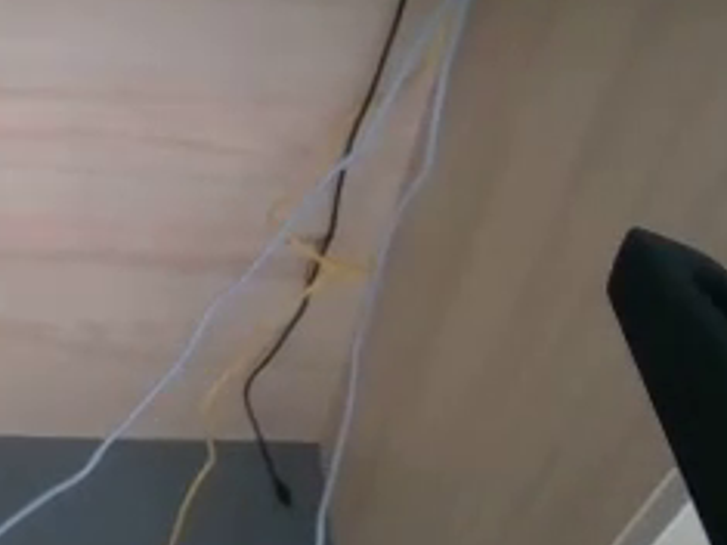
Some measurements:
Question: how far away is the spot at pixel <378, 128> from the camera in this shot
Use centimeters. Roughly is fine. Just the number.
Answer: 100

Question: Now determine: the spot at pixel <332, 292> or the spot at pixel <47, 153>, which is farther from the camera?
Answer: spot at pixel <332, 292>

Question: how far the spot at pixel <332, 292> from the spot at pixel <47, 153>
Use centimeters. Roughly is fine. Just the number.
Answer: 35

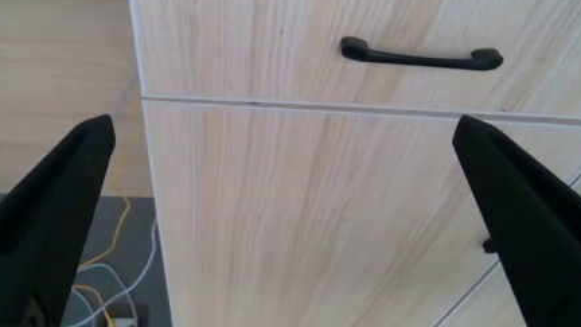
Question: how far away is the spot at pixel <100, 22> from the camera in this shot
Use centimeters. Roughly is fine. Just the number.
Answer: 89

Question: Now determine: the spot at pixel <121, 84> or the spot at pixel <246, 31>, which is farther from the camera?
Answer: spot at pixel <121, 84>

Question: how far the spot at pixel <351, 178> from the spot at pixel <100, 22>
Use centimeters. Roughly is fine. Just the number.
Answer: 68

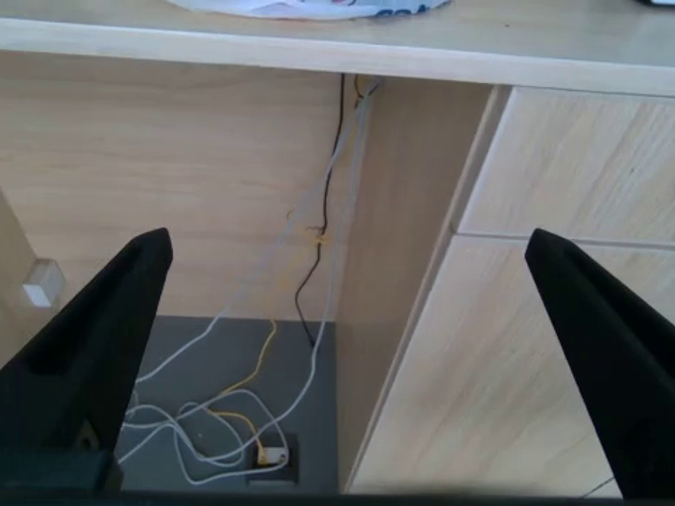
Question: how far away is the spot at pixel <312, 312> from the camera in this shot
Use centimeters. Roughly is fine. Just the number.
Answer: 129

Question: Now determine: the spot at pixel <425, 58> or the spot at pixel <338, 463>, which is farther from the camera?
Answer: spot at pixel <338, 463>

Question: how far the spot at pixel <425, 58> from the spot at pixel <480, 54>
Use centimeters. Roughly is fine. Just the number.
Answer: 3

